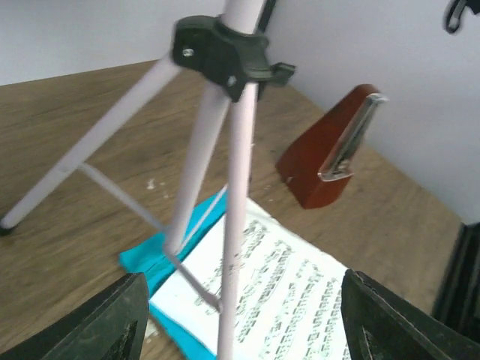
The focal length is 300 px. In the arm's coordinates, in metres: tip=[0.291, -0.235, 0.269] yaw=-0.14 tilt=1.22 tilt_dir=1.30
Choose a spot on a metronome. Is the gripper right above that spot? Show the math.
Metronome: at (330, 150)
Where the gripper would land: below the image
Gap right in the image ≈ 0.184 m
Gap up in the image ≈ 0.297 m
Image right, in the arm's axes = (cos(yaw), sin(yaw)) = (cos(-0.14), sin(-0.14)) = (0.990, -0.140)
Image up, in the arm's axes = (-sin(yaw), cos(yaw)) = (0.140, 0.990)
Move = gap right * image right + gap up * image up = 0.184 * (0.990, -0.140) + 0.297 * (0.140, 0.990) = (0.224, 0.268) m
New position = tip + move = (0.291, -0.235) + (0.224, 0.268) = (0.515, 0.033) m
Distance to move = sqrt(0.224^2 + 0.268^2) = 0.349 m
Lined up (within 0.02 m)? 0.349 >= 0.02, so no
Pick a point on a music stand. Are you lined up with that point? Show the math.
Music stand: at (222, 52)
Where the gripper would land: below the image
Gap right in the image ≈ -0.019 m
Gap up in the image ≈ 0.116 m
Image right, in the arm's axes = (cos(yaw), sin(yaw)) = (cos(-0.14), sin(-0.14)) = (0.990, -0.140)
Image up, in the arm's axes = (-sin(yaw), cos(yaw)) = (0.140, 0.990)
Move = gap right * image right + gap up * image up = -0.019 * (0.990, -0.140) + 0.116 * (0.140, 0.990) = (-0.003, 0.118) m
New position = tip + move = (0.291, -0.235) + (-0.003, 0.118) = (0.288, -0.117) m
Distance to move = sqrt((-0.003)^2 + 0.118^2) = 0.118 m
Lined up (within 0.02 m)? 0.118 >= 0.02, so no
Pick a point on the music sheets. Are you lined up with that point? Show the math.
Music sheets: at (286, 300)
Where the gripper would land: below the image
Gap right in the image ≈ 0.141 m
Gap up in the image ≈ 0.109 m
Image right, in the arm's axes = (cos(yaw), sin(yaw)) = (cos(-0.14), sin(-0.14)) = (0.990, -0.140)
Image up, in the arm's axes = (-sin(yaw), cos(yaw)) = (0.140, 0.990)
Move = gap right * image right + gap up * image up = 0.141 * (0.990, -0.140) + 0.109 * (0.140, 0.990) = (0.155, 0.088) m
New position = tip + move = (0.291, -0.235) + (0.155, 0.088) = (0.446, -0.147) m
Distance to move = sqrt(0.155^2 + 0.088^2) = 0.178 m
Lined up (within 0.02 m)? 0.178 >= 0.02, so no
